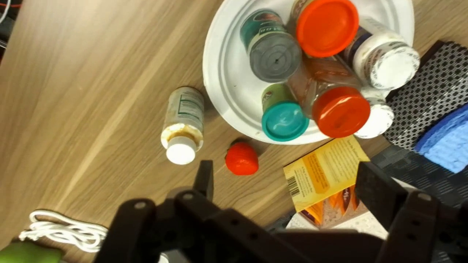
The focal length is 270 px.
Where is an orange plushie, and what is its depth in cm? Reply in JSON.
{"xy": [241, 159], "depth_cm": 34.0}
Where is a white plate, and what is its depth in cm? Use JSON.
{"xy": [228, 86], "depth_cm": 30.2}
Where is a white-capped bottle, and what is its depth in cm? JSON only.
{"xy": [185, 109], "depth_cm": 27.3}
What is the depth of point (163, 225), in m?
0.110
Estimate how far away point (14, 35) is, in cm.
26.6
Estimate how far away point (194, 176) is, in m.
0.407
